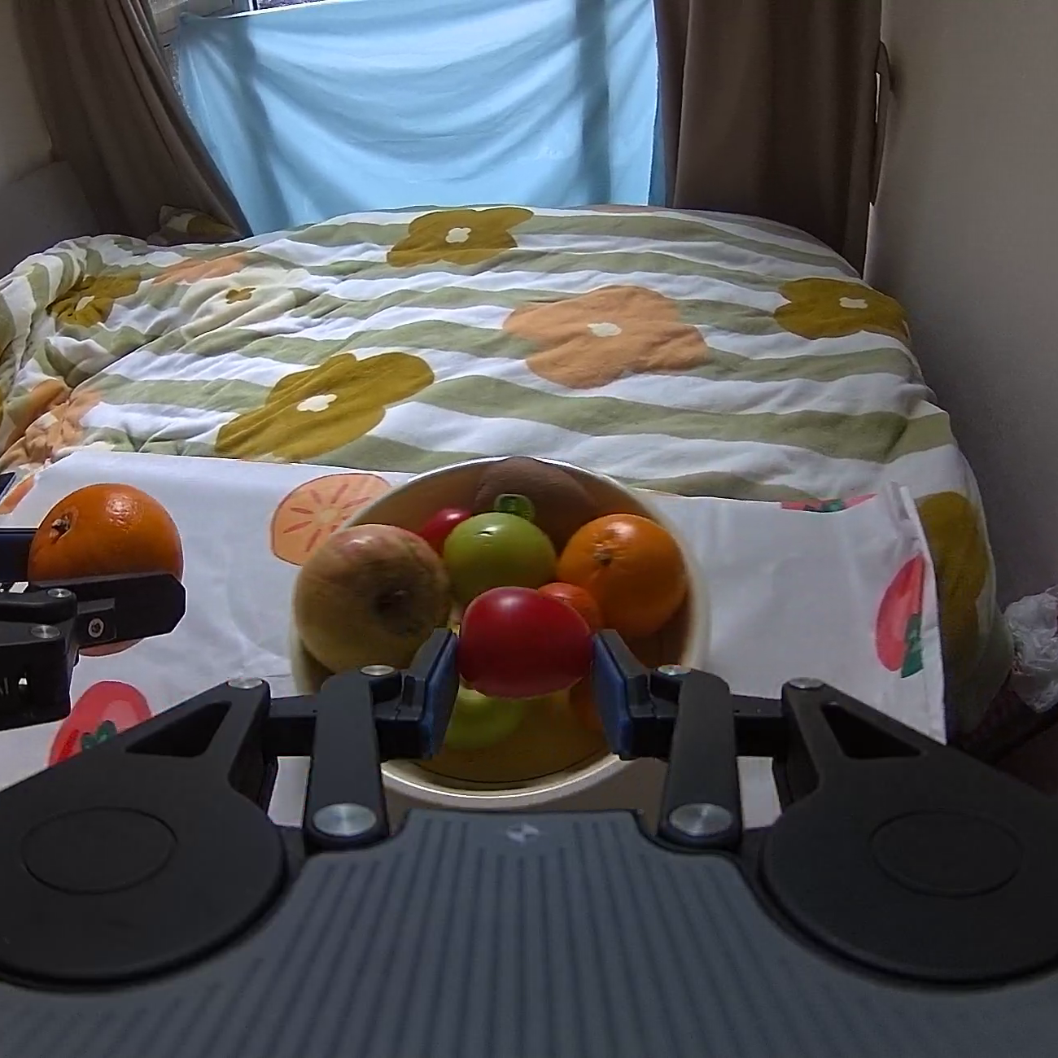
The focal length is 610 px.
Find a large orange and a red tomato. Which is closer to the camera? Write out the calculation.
Large orange: pixel (622, 560), depth ≈ 26.5 cm
Red tomato: pixel (522, 644), depth ≈ 13.3 cm
Depths: 13.3 < 26.5
Answer: red tomato
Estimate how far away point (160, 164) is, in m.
1.359
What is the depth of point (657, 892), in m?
0.046
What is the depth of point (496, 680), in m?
0.134
